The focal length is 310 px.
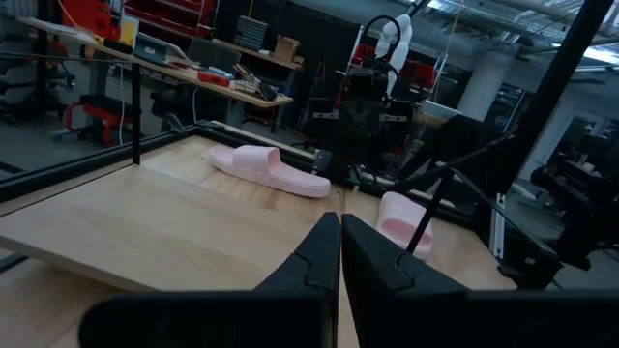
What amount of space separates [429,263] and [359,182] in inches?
11.02

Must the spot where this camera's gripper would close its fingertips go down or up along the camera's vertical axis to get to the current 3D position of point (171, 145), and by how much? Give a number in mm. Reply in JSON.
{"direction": "up", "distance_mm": 87}

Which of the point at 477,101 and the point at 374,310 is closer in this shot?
the point at 374,310

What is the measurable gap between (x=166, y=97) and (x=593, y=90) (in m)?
5.285

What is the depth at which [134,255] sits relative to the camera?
0.877ft

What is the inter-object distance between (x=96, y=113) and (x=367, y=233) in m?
3.096

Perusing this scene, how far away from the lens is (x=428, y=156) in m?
2.298

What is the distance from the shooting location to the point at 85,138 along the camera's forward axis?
2645mm

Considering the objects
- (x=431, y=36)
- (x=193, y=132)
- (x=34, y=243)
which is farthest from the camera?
(x=431, y=36)

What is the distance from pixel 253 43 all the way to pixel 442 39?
2.918 meters

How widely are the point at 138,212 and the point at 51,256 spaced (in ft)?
0.309

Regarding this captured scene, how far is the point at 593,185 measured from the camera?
0.759 metres

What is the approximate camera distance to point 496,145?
2.308ft

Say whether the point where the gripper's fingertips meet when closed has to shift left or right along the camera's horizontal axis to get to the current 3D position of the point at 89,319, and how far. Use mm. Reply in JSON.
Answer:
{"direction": "left", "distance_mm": 35}

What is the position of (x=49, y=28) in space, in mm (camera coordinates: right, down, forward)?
(-1866, -1059, 2210)

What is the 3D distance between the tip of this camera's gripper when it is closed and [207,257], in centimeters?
22.4

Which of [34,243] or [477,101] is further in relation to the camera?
[477,101]

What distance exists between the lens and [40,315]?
0.242m

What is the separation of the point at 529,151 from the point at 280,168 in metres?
0.551

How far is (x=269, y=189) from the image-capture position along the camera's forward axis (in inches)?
24.20

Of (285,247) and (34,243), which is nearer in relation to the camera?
(34,243)

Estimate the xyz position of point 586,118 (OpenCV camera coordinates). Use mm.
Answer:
(3761, -800, 4234)

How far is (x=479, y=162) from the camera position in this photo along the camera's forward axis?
726mm

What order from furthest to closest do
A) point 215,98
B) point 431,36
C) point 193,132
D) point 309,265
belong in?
point 431,36 > point 215,98 > point 193,132 > point 309,265

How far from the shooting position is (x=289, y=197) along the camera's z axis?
60.9 cm

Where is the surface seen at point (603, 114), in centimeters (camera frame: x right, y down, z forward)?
(387.3, -82.9, 411.8)

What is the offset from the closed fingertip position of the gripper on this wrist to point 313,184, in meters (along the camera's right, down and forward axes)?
(-0.006, -0.004, 0.524)
